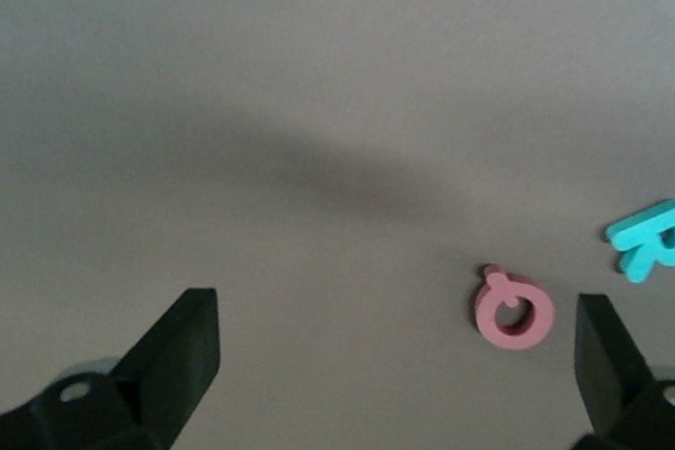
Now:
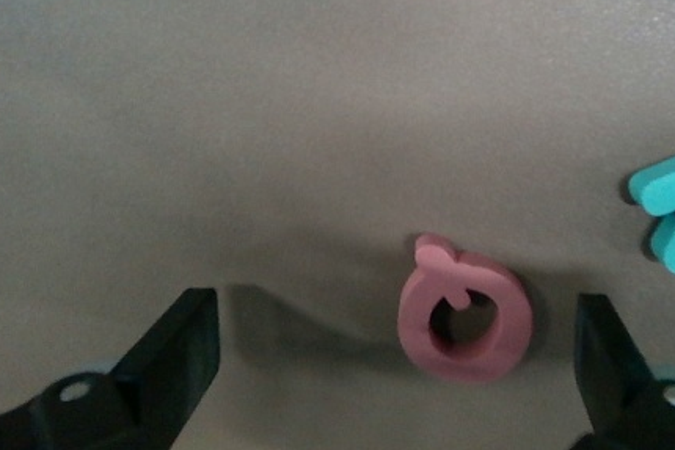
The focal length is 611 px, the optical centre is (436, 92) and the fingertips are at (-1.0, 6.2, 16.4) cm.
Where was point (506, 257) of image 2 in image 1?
[536, 276]
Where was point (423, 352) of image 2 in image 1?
[492, 332]
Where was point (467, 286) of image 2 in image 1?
[516, 294]
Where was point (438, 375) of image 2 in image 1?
[500, 346]
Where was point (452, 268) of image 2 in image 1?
[508, 284]
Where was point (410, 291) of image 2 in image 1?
[482, 298]
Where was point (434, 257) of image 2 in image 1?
[497, 278]
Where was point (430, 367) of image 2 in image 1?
[496, 341]
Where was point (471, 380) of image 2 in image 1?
[519, 348]
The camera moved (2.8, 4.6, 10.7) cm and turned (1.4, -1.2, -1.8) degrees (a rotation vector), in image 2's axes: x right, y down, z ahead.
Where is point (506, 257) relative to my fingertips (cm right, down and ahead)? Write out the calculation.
In image 1: (536, 276)
Lens distortion: small
Corrected for the turn = (536, 276) rotated by (-1.4, 1.2, 1.8) degrees = (544, 296)
Shift in y = 296 − 257 = 39 px
Pixels from centre = 296 − 92 = 204 px
Depth = (focal length × move down − pixels from centre × move ahead) ÷ shift = (611 × 4.6 − 204 × 10.7) ÷ 39 = (2810.6 − 2182.8) ÷ 39 = 627.8 ÷ 39 = 16.1 cm
Right of the camera = (x − centre x) × depth ÷ focal length = (506 − 436) × 16.1 ÷ 611 = 1.8 cm
Down from the camera = (y − centre y) × depth ÷ focal length = (257 − 92) × 16.1 ÷ 611 = 4.3 cm
Offset = (right, down, depth) − fingertips = (1.8, 4.3, 16.1) − (-1.0, 6.2, 16.4) = (2.8, -1.9, -0.3) cm
Between the fingers? maybe
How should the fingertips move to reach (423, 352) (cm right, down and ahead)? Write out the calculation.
In image 1: (492, 332)
Lens distortion: small
Corrected for the turn = (492, 332) rotated by (-1.4, 1.2, 1.8) degrees = (498, 352)
Shift in x = 498 − 423 = 75 px
Pixels from centre = 498 − 436 = 62 px
Depth = (focal length × move right − pixels from centre × move ahead) ÷ shift = (611 × 2.8 − 62 × 10.7) ÷ 75 = (1710.8 − 663.4) ÷ 75 = 1047.4 ÷ 75 = 14.0 cm
Right of the camera = (x − centre x) × depth ÷ focal length = (423 − 436) × 14.0 ÷ 611 = -0.3 cm
Down from the camera = (y − centre y) × depth ÷ focal length = (352 − 92) × 14.0 ÷ 611 = 6.0 cm
Offset = (right, down, depth) − fingertips = (-0.3, 6.0, 14.0) − (-1.0, 6.2, 16.4) = (0.7, -0.2, -2.4) cm
Between the fingers? yes
